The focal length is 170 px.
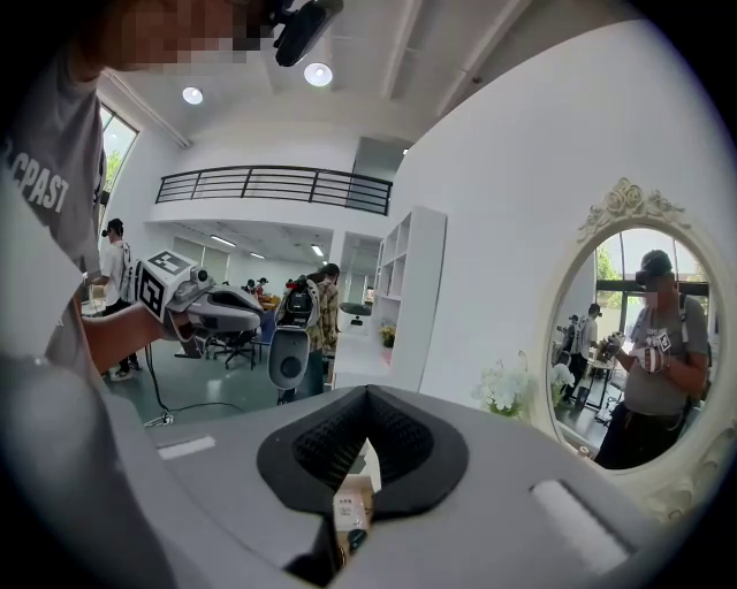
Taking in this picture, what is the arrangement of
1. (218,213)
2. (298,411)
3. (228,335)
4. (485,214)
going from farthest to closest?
(218,213)
(485,214)
(228,335)
(298,411)

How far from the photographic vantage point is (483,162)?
2.200 ft

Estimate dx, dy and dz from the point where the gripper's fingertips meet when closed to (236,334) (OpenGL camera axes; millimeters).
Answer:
(-187, 1, -107)

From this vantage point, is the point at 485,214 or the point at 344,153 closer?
the point at 485,214

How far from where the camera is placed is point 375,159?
11.205 ft

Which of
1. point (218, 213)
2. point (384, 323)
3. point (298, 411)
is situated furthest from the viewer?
point (218, 213)

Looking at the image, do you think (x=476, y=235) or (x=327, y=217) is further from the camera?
(x=327, y=217)

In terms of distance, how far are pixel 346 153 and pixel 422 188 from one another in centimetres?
281.5

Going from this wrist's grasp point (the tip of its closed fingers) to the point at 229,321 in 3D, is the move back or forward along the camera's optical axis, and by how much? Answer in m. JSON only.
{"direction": "forward", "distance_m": 0.088}

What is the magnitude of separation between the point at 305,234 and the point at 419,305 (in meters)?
3.096

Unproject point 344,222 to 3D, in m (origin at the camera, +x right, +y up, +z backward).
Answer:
(-0.456, 1.373, -2.978)

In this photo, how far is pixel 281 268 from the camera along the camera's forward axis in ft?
15.534

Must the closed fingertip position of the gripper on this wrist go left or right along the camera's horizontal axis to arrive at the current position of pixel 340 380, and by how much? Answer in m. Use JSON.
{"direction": "left", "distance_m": 0.178}

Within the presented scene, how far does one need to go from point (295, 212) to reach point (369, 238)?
1503mm

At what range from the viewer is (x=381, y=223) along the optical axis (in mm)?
2999

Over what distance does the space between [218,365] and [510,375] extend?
2925 millimetres

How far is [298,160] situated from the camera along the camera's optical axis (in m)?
3.049

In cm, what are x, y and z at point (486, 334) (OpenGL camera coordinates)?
(46.5, -14.4, -61.2)

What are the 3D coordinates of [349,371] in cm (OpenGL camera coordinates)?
(-12.9, -45.9, -104.2)

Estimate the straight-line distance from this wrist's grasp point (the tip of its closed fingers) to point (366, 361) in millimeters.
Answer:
1190

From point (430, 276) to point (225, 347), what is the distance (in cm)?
298.6

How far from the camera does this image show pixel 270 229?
324.7 centimetres

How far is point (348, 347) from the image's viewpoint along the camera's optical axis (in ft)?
4.803

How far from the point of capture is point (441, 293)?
1012 mm

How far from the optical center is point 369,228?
299.1 centimetres

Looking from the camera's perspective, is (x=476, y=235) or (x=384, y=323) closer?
(x=476, y=235)

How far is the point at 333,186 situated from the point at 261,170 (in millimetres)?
1758
